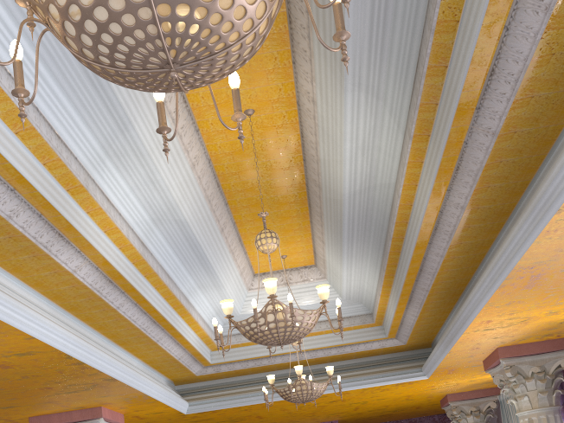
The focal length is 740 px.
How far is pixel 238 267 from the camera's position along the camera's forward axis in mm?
9971

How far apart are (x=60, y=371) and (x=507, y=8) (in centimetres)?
548

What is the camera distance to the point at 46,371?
7389 millimetres

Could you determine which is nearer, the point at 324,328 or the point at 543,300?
the point at 543,300

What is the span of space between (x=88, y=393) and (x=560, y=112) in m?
6.30

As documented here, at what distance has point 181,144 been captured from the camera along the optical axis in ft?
21.9

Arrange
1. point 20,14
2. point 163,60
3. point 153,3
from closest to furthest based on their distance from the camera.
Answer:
point 153,3
point 163,60
point 20,14

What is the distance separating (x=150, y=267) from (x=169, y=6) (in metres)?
5.65

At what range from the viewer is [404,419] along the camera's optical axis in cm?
1813

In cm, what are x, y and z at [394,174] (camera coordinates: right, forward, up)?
(98, 677, 30)

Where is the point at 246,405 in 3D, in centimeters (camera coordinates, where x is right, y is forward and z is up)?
(-59, 1178, -312)

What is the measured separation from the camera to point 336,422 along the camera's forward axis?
1610 cm

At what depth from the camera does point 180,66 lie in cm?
228

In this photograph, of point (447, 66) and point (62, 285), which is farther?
point (62, 285)

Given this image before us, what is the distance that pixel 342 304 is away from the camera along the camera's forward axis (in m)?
11.3

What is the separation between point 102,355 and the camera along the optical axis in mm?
7591

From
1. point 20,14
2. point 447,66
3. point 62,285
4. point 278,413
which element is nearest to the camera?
point 20,14

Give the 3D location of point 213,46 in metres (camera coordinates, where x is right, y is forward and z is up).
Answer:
(-0.19, 2.25, 0.45)

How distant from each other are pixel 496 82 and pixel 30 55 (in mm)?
2744

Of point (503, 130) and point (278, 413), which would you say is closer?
point (503, 130)

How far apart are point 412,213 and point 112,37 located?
521 cm

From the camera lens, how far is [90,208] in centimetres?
604

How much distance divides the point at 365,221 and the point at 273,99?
6.74 feet
